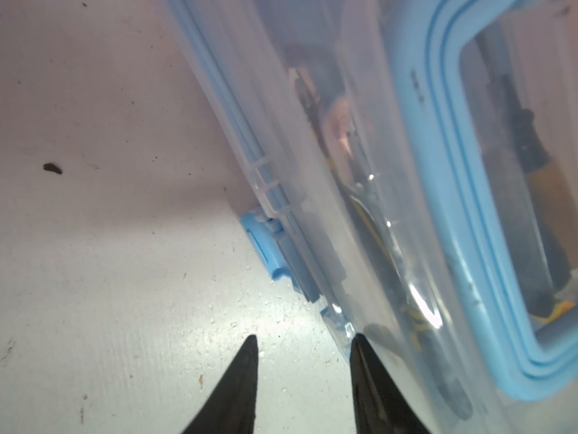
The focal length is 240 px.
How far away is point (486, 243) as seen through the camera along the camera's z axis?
0.07 meters

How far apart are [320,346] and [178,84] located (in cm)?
20.0

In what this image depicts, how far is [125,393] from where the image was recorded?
0.16 metres

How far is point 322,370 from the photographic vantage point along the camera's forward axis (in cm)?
19.8

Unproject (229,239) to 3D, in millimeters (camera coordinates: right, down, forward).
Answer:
(-40, 14, 168)

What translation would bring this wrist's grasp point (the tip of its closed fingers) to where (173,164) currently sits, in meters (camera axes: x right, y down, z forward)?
(-0.076, -0.080, 0.060)

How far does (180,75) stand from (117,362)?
171 mm

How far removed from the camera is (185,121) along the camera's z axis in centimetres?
15.3

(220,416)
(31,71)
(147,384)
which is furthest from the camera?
(147,384)

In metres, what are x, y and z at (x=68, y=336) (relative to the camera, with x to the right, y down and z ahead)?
(-0.130, 0.066, 0.152)

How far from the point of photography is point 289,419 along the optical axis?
195 mm

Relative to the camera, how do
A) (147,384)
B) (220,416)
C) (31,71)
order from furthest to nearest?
(147,384)
(31,71)
(220,416)

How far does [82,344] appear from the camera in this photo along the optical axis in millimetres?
155

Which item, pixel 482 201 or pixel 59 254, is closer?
pixel 482 201

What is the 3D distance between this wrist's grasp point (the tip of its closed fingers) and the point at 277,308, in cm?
9.0

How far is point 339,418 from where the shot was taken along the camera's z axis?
207mm

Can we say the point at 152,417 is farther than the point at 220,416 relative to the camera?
Yes

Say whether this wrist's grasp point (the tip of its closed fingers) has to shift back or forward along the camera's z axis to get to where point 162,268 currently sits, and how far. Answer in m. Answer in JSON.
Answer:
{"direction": "forward", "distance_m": 0.066}

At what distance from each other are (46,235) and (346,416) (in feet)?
0.81

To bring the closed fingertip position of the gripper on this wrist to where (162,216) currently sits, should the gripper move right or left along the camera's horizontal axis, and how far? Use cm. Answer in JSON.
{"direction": "left", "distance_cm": 8.3}

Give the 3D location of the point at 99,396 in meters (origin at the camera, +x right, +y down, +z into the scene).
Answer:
(-0.117, 0.104, 0.160)

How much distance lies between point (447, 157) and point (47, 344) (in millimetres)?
218

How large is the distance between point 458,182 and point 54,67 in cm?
19.7

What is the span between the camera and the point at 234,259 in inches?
6.71

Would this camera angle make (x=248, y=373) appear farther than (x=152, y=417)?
No

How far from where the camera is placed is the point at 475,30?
0.06m
